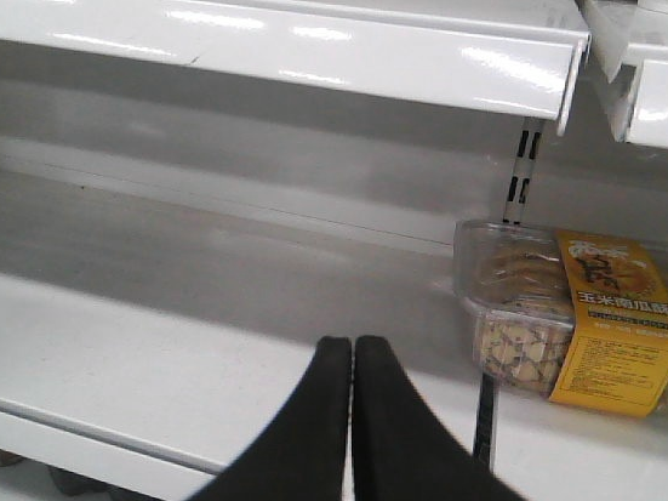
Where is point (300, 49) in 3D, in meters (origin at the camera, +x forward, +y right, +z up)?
(0.249, -0.014, 0.084)

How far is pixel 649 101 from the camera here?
0.197m

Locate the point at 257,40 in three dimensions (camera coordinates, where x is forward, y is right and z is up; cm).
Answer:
(25.3, -3.2, 8.9)

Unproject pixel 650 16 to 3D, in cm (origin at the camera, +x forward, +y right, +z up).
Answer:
(28.2, 15.1, 11.2)

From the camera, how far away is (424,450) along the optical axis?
0.078 metres

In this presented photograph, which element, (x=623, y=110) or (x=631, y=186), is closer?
(x=623, y=110)

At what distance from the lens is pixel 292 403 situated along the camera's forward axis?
0.091 meters

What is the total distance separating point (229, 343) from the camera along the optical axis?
0.525 m

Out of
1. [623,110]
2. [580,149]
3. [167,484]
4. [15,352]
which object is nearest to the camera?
[623,110]

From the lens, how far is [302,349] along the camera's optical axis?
1.708 feet

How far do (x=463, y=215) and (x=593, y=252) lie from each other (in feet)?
0.541

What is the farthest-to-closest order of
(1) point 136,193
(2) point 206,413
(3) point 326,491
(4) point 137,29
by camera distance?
(1) point 136,193 > (2) point 206,413 > (4) point 137,29 > (3) point 326,491

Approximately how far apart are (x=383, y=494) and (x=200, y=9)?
23.8cm

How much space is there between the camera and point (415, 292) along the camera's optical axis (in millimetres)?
607

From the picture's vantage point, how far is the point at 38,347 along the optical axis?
51.5 centimetres

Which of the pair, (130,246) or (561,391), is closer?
(561,391)

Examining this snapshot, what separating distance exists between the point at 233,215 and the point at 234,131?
107mm

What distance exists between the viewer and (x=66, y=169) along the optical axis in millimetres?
789

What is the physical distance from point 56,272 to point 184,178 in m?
0.186

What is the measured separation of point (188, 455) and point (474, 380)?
23.0cm

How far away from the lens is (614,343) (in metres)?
0.415

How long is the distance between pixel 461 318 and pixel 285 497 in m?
0.522

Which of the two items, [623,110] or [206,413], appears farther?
[206,413]
